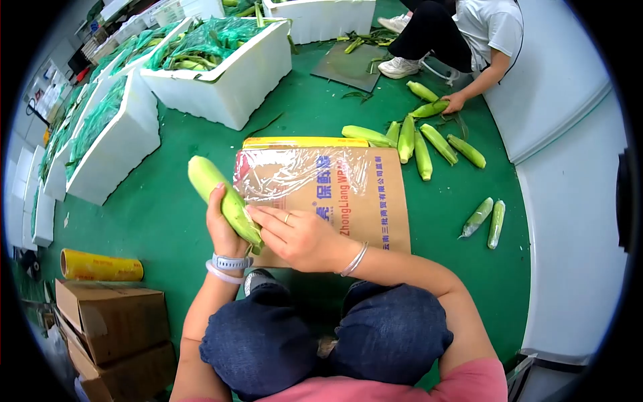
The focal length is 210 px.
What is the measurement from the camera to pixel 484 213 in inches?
25.08

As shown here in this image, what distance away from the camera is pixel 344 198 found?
48.1cm

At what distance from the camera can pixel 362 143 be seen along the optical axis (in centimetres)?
65.9

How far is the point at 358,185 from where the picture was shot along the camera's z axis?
0.491 metres

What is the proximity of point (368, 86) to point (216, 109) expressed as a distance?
67.6 cm

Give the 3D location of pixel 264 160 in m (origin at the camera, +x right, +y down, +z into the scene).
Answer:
(-0.138, -0.101, 0.501)

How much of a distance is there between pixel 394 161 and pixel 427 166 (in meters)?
0.275

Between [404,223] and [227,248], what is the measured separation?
0.383 meters

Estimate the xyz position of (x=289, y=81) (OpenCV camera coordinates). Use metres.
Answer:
(-0.140, -0.564, 0.850)

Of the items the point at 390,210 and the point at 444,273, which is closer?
the point at 444,273

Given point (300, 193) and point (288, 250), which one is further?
point (300, 193)

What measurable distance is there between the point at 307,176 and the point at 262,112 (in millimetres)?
494

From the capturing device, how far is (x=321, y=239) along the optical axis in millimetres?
250

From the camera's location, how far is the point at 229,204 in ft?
0.916

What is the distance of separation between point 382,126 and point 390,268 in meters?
0.651

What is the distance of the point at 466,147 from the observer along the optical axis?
73.3 centimetres

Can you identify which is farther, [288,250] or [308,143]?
[308,143]

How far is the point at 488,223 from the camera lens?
0.684 m

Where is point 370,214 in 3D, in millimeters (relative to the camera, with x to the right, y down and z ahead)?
(119, 32, 471)

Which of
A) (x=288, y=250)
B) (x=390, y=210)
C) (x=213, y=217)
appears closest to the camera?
(x=288, y=250)

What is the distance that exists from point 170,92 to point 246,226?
0.866 meters

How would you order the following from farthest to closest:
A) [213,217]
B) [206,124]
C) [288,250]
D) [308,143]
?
1. [206,124]
2. [308,143]
3. [213,217]
4. [288,250]

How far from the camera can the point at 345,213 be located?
471mm
